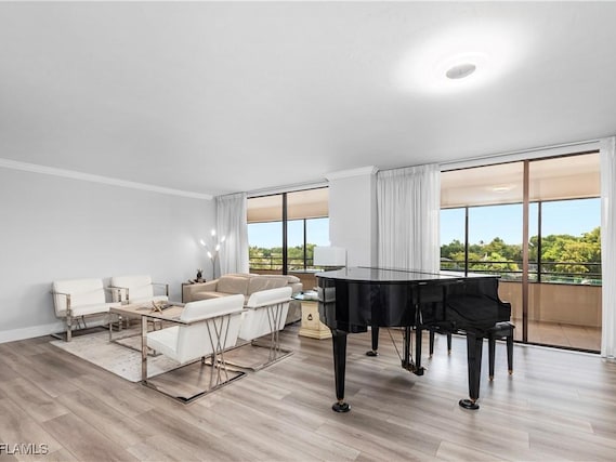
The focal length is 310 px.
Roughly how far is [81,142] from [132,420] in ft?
10.4

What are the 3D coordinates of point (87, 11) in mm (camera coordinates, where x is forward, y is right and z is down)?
(1685, -1174, -1172)

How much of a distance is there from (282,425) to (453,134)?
3.40m

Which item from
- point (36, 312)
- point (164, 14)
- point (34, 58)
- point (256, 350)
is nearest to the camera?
point (164, 14)

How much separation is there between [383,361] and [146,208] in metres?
5.26

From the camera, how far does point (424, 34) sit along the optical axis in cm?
182

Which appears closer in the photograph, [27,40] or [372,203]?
[27,40]

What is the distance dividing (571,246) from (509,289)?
125cm

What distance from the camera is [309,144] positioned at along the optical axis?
3850mm

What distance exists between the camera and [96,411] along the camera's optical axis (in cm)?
254

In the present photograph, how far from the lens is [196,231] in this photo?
7.15 metres

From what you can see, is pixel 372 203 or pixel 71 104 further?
pixel 372 203

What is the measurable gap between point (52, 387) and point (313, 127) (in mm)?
3600

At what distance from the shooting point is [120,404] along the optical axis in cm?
266

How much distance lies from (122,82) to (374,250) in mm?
3942

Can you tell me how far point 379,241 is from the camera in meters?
5.09

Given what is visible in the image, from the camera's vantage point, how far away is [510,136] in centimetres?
353

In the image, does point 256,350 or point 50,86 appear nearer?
point 50,86

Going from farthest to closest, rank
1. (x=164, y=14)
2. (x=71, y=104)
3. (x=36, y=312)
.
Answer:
(x=36, y=312)
(x=71, y=104)
(x=164, y=14)

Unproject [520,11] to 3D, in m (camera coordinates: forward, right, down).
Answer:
(1.62, 1.15, -1.19)

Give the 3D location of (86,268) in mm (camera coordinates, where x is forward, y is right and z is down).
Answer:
(5309, -3717, 639)

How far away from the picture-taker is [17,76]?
2.34 metres

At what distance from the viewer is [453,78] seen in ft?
7.45
